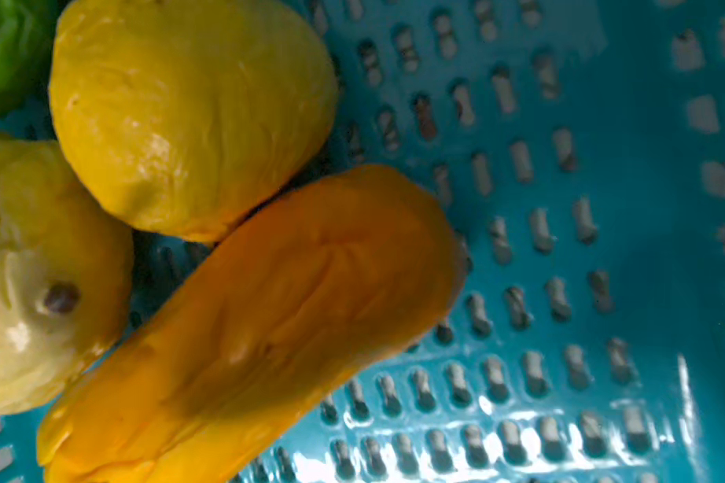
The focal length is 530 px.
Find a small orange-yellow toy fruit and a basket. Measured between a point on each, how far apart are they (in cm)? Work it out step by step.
Small orange-yellow toy fruit: at (332, 280), depth ≈ 9.7 cm
Basket: at (699, 1), depth ≈ 8.4 cm
Offset across the image ≈ 7.2 cm
Depth offset = 9.7 - 8.4 = 1.3 cm
Total distance = √(offset across the image² + depth offset²) = √(7.2² + 1.3²) = 7.3 cm
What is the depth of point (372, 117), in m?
0.127
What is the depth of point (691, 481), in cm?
11.6
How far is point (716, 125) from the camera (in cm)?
8.8
